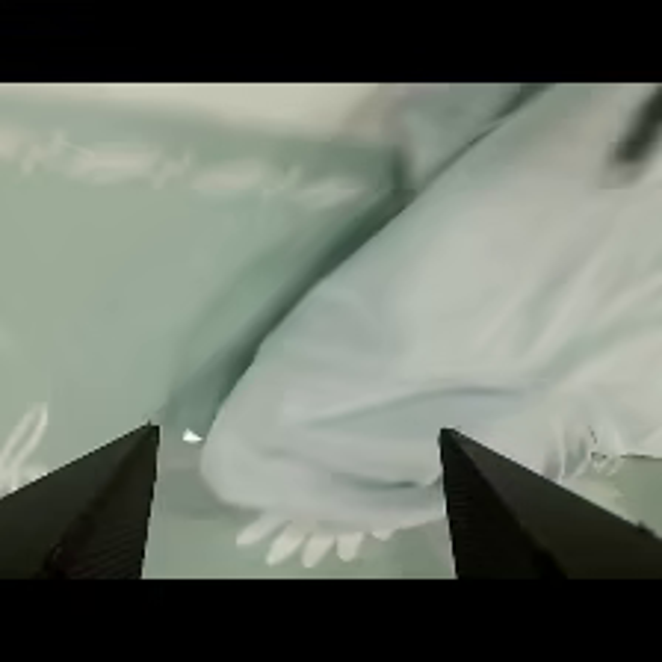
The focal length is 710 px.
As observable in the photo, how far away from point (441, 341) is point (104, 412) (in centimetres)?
14.3

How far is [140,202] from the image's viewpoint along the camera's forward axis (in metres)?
0.22

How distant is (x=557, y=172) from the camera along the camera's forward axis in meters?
0.29

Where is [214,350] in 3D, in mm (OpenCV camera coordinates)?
(-34, 3, 258)

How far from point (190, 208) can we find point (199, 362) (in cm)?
5.8

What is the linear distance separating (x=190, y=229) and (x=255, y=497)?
4.88 inches

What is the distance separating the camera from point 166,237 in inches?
9.11

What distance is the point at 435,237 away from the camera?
279mm

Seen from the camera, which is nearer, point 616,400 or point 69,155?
point 69,155

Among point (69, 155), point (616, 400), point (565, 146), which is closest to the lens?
point (69, 155)

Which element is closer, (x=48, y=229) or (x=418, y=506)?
(x=48, y=229)

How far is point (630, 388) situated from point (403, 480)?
5.70 inches

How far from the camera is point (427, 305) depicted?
0.29m

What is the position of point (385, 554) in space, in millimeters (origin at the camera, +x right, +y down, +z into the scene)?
(39, 106, 357)

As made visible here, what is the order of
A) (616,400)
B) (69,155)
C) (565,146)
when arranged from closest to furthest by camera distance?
(69,155) → (565,146) → (616,400)

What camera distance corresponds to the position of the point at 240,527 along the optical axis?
0.31 m

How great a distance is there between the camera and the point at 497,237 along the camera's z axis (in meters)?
0.29

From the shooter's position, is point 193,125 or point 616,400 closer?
point 193,125

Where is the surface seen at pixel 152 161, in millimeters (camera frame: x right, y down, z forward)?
(-48, -56, 219)

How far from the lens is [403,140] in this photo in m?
0.25

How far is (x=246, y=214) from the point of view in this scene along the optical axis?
24.0 centimetres

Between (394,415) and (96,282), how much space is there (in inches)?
5.75
